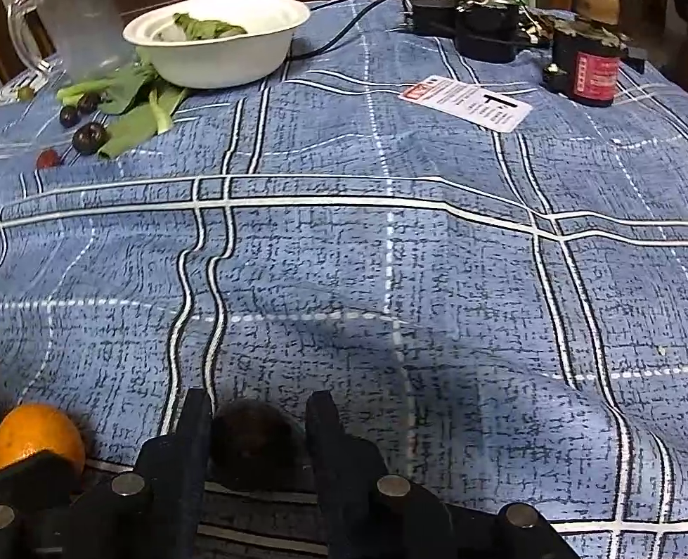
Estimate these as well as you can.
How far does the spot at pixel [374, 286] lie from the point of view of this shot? About 168mm
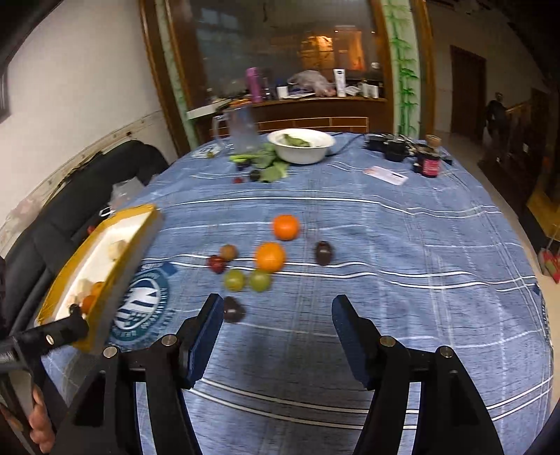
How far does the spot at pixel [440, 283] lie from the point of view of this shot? About 189mm
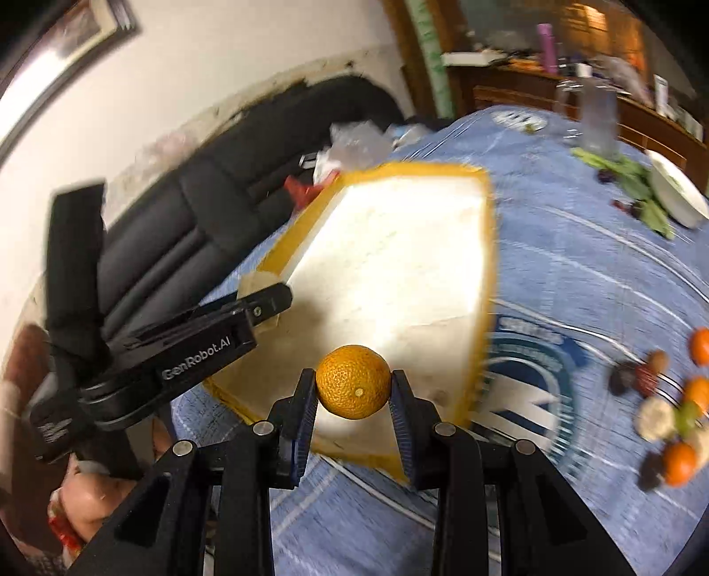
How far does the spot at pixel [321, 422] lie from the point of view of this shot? About 178mm
